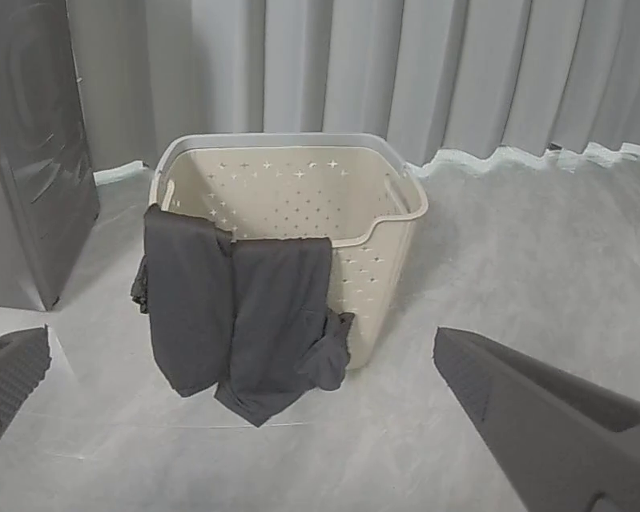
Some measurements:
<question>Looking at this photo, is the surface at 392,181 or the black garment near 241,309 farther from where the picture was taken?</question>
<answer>the surface at 392,181</answer>
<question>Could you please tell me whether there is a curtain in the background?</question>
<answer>Yes, there is.</answer>
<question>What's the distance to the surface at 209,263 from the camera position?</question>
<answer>approximately 505 mm</answer>
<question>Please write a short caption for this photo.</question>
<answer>A dark garment hangs over the rim of a beige laundry basket in front of a robot gripper.</answer>
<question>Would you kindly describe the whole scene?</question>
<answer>A beige plastic laundry basket with star-shaped holes stands on a pale grey floor, with a dark garment draped over its front edge. Behind it hangs a pleated light grey curtain, and part of a dark grey object stands on the left. Two dark gripper fingers reach in from the lower left and right.</answer>
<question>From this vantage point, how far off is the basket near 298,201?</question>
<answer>approximately 788 mm</answer>
